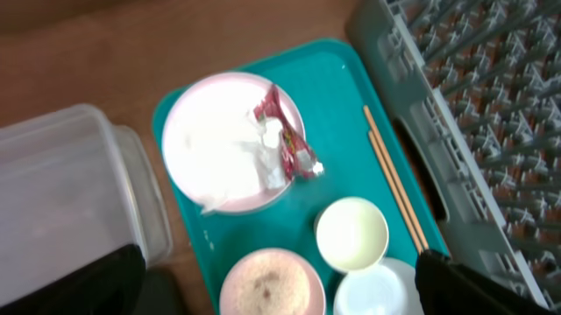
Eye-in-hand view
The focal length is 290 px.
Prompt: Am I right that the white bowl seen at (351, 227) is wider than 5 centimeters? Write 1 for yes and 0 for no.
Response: 1

